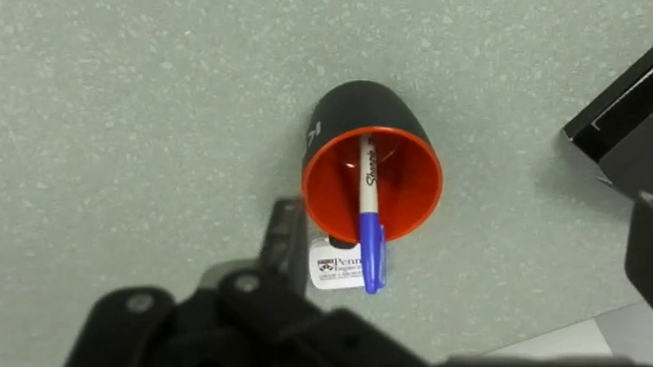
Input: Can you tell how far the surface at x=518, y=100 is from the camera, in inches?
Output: about 18.2 in
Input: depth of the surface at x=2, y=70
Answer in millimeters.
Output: about 426 mm
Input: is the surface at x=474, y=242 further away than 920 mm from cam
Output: no
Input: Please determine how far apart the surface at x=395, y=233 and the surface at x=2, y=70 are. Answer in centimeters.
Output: about 29.3 cm
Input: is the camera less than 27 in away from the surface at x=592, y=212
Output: yes
